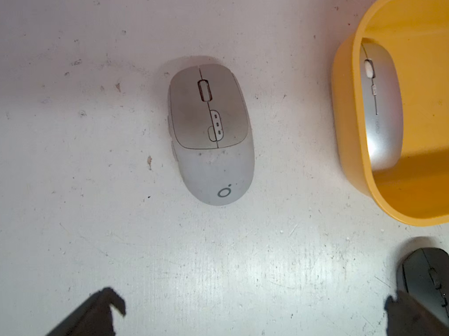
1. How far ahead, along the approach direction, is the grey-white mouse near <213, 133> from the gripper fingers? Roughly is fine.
~14 centimetres
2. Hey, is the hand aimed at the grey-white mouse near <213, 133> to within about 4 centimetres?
yes
